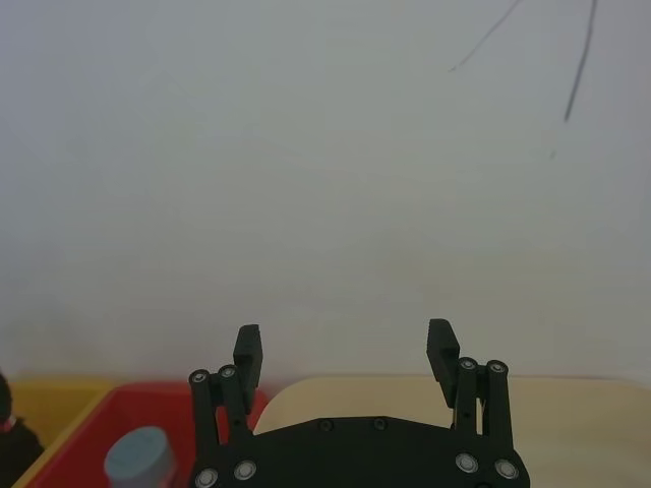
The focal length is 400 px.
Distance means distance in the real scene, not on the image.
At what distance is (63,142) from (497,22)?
36.9 centimetres

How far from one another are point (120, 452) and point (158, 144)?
264mm

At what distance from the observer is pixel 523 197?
11.66 inches

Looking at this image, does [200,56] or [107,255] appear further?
[107,255]

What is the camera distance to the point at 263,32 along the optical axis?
283mm

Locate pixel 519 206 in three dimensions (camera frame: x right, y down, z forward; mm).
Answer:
(144, -28, 299)

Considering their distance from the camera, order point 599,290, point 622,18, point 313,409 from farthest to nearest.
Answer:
point 313,409, point 599,290, point 622,18

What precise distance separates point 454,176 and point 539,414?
0.778ft

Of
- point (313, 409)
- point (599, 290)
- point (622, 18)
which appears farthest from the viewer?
point (313, 409)

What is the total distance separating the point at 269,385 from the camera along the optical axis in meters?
0.449

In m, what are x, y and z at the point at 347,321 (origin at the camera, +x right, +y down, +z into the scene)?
(0.019, 0.075, 0.384)

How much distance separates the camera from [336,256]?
1.149 feet

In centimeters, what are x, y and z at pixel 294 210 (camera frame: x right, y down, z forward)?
(-2.8, -2.8, 33.7)

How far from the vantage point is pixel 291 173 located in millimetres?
321

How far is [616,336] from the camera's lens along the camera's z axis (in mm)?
327

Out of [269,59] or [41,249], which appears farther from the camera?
[41,249]

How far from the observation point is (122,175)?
362mm

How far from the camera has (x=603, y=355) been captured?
33.6 cm

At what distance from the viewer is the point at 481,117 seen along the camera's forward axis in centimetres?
27.9

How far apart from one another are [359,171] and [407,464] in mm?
238

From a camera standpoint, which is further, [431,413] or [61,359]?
[61,359]

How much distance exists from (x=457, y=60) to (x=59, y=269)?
44.5 cm

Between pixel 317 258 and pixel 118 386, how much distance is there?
0.283 metres
